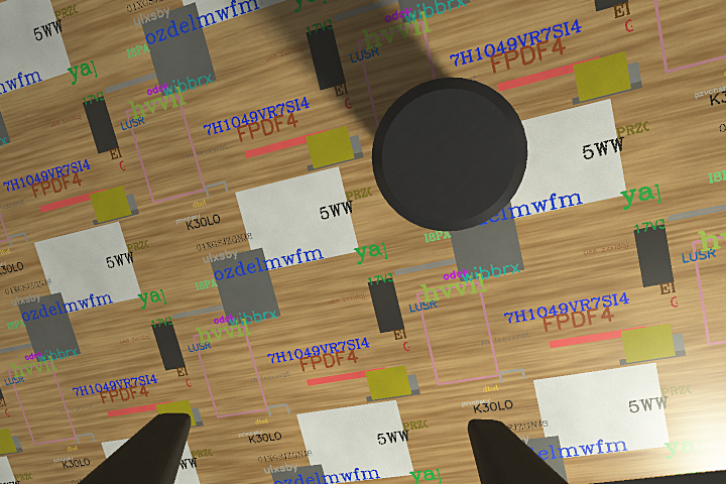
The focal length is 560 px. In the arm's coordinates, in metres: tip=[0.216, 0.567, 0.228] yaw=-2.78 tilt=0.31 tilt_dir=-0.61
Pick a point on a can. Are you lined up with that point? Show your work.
Can: at (450, 154)
Going straight down, the gripper lands at: (404, 221)
Offset right in the picture ≈ 0.021 m
Offset up in the picture ≈ 0.045 m
Picture right, in the arm's axes = (cos(yaw), sin(yaw)) = (cos(-2.78), sin(-2.78)) = (-0.935, -0.354)
Picture up, in the arm's axes = (-sin(yaw), cos(yaw)) = (0.354, -0.935)
Move = offset right × picture right + offset up × picture up = 0.021 × (-0.935, -0.354) + 0.045 × (0.354, -0.935) = (-0.004, -0.050) m
Target = tip + move = (0.216, 0.567) + (-0.004, -0.050) = (0.212, 0.517) m
Distance to move = √((-0.004)² + (-0.050)²) = 0.050 m
Lined up (within 0.02 m)? 0.050 ≥ 0.02, so no
